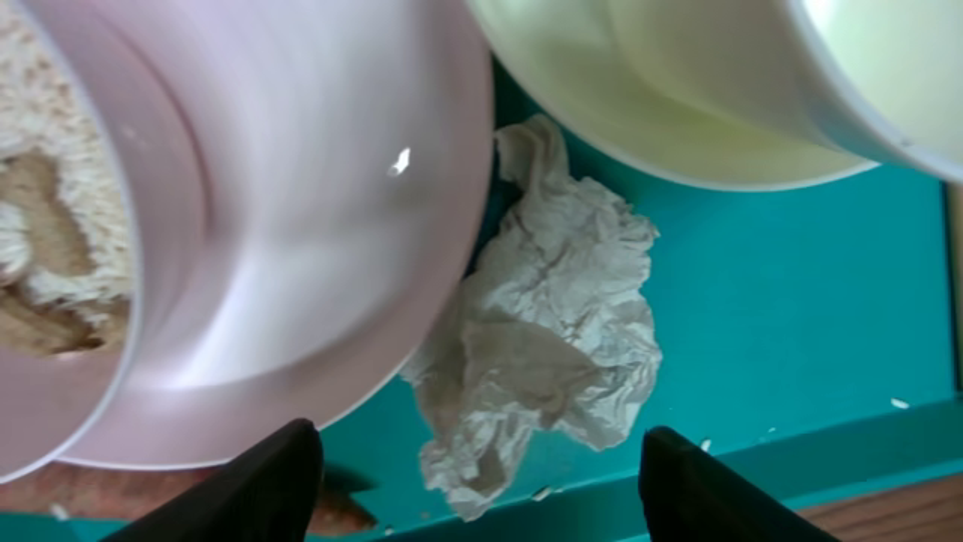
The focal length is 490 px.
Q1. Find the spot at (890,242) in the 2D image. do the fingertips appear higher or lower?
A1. The fingertips are lower in the 2D image.

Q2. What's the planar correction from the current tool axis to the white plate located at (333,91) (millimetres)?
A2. The gripper should go 37 mm to the left and 59 mm up.

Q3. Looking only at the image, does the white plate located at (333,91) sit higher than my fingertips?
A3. Yes.

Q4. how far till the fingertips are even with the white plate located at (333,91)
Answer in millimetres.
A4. 60 mm ahead.

